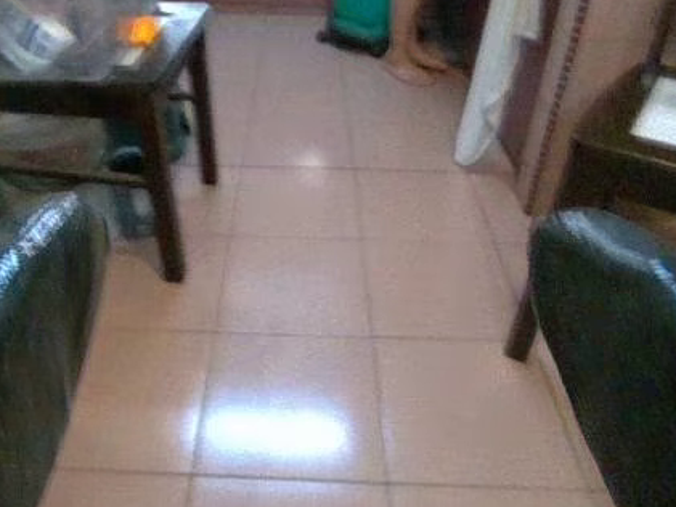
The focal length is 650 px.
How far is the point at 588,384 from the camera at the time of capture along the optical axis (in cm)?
9.0

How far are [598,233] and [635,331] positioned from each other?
0.63 inches

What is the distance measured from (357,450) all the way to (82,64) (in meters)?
0.68

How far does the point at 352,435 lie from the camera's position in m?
0.98

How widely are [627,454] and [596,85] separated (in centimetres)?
124.9

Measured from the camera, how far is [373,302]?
1195 millimetres

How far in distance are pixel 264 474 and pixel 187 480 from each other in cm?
10.7

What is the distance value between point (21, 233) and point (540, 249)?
0.239 feet

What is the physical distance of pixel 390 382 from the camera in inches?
41.66

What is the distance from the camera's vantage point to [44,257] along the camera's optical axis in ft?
0.24

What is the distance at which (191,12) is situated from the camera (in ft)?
3.79

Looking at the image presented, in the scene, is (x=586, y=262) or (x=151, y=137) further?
(x=151, y=137)

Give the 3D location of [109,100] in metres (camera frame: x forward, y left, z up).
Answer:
(0.926, 0.339, 0.228)

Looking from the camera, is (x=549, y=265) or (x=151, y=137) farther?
(x=151, y=137)

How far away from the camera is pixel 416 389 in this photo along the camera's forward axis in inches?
41.37

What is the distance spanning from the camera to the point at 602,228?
90 mm

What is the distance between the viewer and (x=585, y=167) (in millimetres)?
866

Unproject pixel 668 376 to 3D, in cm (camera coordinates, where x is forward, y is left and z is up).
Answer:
(7.3, -3.5, -1.3)

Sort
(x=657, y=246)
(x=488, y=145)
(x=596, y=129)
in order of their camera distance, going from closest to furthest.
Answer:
(x=657, y=246) < (x=596, y=129) < (x=488, y=145)

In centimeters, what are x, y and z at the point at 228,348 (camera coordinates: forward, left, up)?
(108.6, 18.3, -15.8)

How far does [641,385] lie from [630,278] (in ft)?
0.04

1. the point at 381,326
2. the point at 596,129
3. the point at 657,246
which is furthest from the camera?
the point at 381,326

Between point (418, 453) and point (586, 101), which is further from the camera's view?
point (586, 101)
